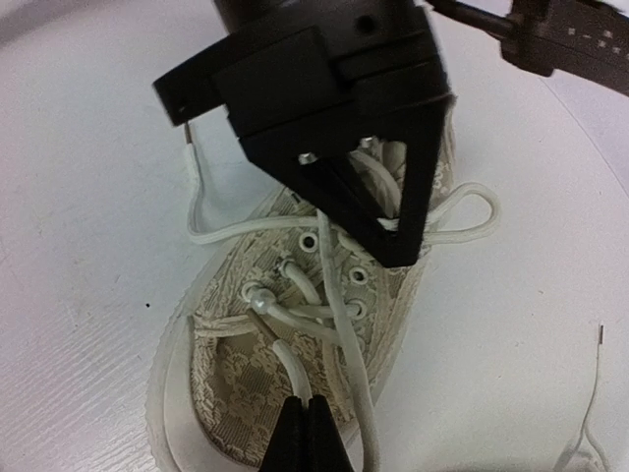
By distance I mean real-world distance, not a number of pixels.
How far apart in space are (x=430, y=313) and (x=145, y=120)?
0.724 ft

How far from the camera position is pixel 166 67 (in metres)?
0.220

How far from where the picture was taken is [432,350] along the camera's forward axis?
18.6 centimetres

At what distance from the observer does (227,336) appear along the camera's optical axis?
124mm

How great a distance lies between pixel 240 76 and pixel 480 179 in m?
0.245

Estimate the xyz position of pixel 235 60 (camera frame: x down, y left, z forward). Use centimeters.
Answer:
(-3.6, 1.5, 6.3)

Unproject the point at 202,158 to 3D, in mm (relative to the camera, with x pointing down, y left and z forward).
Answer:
(-47, 64, 198)

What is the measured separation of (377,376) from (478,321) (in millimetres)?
105

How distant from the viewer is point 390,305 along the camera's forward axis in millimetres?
139

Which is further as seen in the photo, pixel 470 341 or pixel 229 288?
pixel 470 341

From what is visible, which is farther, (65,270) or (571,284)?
(571,284)

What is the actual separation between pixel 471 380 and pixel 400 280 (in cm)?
10.5

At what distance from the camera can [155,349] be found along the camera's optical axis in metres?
0.151

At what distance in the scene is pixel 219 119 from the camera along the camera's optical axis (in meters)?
0.212

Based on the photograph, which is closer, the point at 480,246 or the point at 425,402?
the point at 425,402

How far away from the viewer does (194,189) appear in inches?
7.42

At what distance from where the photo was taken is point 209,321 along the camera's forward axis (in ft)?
0.393

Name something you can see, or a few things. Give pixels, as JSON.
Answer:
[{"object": "thin lace strand", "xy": [289, 369]}]
